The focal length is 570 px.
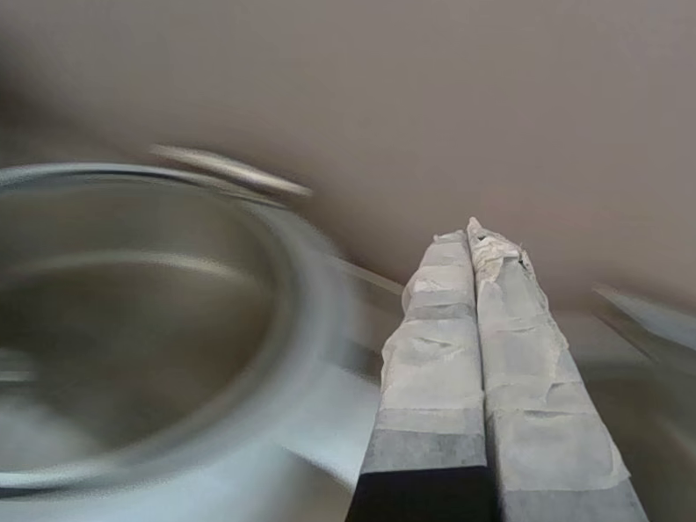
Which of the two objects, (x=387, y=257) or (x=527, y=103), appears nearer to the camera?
(x=527, y=103)

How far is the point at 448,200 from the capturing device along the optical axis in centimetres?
48.8

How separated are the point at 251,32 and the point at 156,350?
27.2 cm

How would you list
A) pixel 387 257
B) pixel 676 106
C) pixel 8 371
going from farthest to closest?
pixel 387 257 > pixel 8 371 > pixel 676 106

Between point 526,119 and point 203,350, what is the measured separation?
312 millimetres

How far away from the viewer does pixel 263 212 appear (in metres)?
0.489

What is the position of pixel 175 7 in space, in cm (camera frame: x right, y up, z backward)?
(-14.6, 21.8, -51.4)

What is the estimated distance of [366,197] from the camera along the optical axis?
0.526m

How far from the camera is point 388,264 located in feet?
1.805

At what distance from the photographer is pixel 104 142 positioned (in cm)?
65.3

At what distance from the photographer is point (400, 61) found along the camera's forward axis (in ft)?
1.455

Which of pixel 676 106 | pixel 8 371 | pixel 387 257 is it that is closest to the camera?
pixel 676 106

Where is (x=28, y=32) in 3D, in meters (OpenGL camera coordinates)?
(-0.314, 0.227, -0.613)

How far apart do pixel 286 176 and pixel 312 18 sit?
0.150 m

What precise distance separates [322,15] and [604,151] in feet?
0.791

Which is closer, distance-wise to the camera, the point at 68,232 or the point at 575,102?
the point at 575,102

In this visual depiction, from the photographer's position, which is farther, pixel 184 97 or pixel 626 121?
pixel 184 97

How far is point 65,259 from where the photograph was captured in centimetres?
49.1

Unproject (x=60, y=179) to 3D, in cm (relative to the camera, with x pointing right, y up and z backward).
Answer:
(-22.0, 6.3, -47.2)

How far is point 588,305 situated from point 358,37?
0.946 ft

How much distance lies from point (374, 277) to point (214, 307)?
0.151 m

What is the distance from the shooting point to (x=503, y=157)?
0.441 meters

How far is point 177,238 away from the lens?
50.8 centimetres
